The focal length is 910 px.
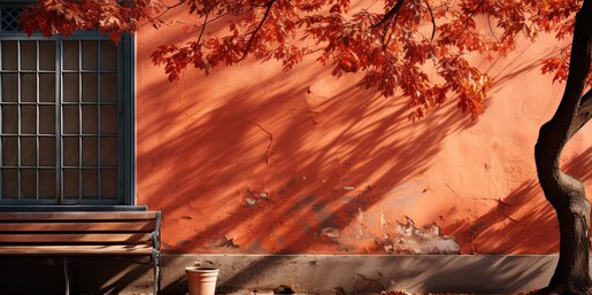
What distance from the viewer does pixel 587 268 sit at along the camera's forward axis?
32.6 feet

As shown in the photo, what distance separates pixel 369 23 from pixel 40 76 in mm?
4603

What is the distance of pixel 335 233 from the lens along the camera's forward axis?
11040mm

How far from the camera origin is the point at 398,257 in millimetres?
10966

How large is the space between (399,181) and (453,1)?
2.25 meters

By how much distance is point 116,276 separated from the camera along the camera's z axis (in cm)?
1094

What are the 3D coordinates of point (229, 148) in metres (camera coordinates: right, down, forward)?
(-0.81, 0.01, 11.07)

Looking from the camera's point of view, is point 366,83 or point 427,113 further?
point 427,113

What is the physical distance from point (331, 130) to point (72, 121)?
10.4 ft

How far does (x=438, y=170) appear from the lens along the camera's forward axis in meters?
11.1

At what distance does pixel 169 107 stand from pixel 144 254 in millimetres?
1827

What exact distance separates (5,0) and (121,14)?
2621mm

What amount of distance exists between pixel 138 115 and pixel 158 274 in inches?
76.2

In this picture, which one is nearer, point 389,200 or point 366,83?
point 366,83

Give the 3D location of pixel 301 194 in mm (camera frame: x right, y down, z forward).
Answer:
(70, 573, 11067)

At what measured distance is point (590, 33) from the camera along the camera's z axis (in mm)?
9424

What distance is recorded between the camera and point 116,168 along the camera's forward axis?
1111 cm

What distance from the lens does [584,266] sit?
32.4 feet

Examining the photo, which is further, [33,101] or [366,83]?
[33,101]

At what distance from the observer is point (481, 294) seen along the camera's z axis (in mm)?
10993

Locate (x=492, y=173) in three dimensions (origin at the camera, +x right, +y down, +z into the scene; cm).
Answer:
(240, 32, 1113)
